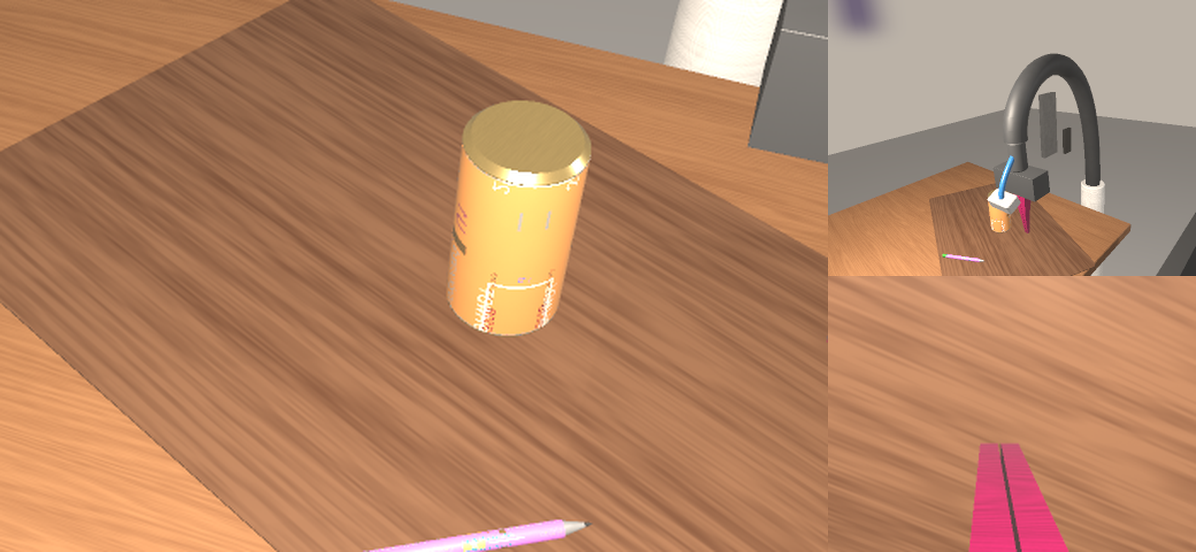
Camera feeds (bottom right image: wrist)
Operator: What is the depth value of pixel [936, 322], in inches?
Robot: Approx. 8.1 in
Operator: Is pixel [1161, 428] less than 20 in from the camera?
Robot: Yes
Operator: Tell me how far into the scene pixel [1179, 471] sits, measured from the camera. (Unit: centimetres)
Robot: Approx. 24.5 cm
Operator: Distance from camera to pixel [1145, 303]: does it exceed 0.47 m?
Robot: No
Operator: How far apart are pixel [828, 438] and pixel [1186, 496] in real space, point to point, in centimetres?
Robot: Approx. 18.0 cm
